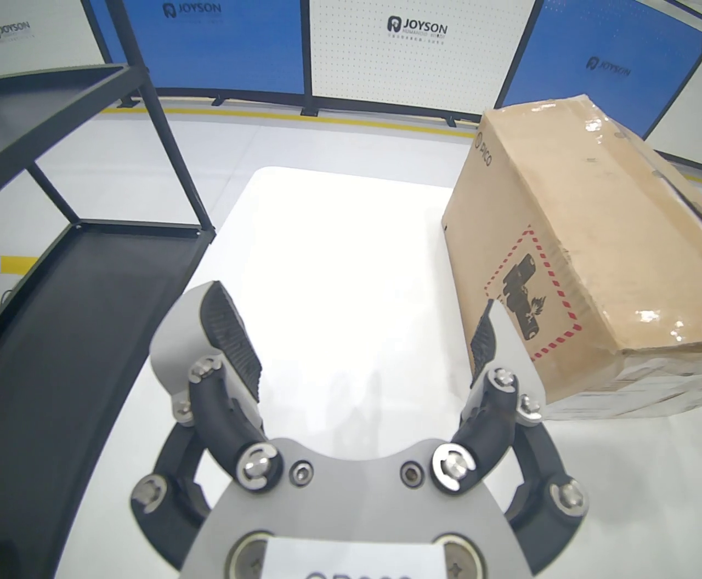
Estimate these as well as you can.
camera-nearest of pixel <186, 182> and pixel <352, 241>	pixel <352, 241>
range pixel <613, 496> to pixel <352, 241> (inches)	15.7
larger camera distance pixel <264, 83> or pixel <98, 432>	pixel <264, 83>
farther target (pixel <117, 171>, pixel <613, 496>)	pixel <117, 171>
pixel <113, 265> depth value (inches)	22.8
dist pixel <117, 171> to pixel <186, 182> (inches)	55.4
